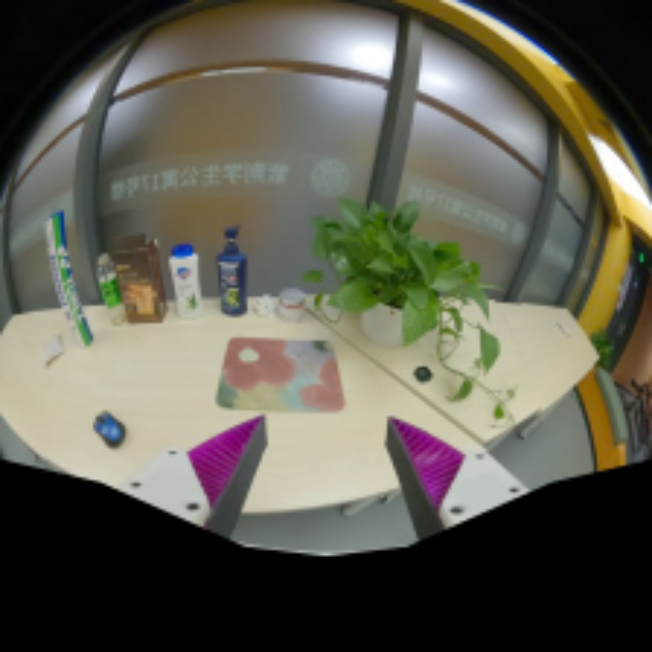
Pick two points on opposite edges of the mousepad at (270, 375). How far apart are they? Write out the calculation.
Physical size ≈ 25.5 cm
Opposite edges: (222, 375), (339, 375)
Size in the image = 339 - 222 = 117 px
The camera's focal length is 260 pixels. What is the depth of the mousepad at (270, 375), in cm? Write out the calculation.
Distance = focal length × physical size / size in the image = 260 × 25.5 / 117 = 56.7 cm
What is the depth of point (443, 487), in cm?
8.0
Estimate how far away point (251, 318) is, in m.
0.679
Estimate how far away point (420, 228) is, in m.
0.849
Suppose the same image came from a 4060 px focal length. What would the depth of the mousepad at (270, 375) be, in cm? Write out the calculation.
Distance = focal length × physical size / size in the image = 4060 × 25.5 / 117 = 884.9 cm
